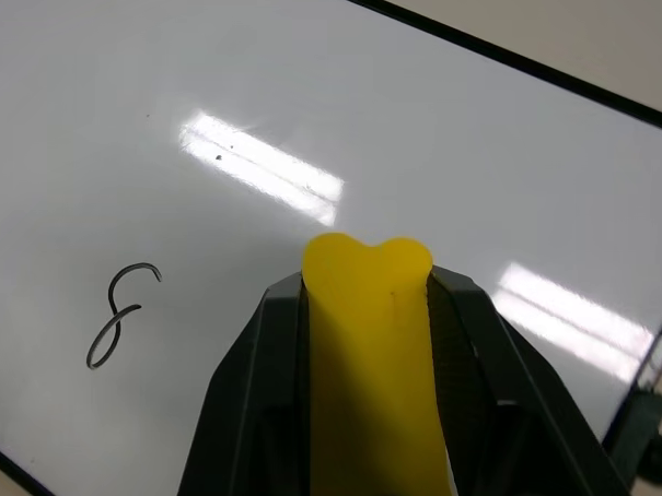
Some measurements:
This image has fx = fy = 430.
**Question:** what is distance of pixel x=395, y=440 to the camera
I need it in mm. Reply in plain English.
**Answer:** The distance between the lens and pixel x=395, y=440 is 82 millimeters.

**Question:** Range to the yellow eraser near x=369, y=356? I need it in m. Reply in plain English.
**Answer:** From the viewpoint of this photo, the yellow eraser near x=369, y=356 is 0.087 meters away.

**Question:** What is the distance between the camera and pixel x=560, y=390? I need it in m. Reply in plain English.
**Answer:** From the lens, pixel x=560, y=390 is about 0.066 meters away.

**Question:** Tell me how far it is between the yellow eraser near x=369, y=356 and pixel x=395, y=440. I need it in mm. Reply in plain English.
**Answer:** The direct distance between the yellow eraser near x=369, y=356 and pixel x=395, y=440 works out to 16 millimeters.

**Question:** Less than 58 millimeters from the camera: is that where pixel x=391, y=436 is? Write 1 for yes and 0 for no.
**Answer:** 0

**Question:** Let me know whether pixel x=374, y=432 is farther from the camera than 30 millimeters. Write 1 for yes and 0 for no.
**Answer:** 1

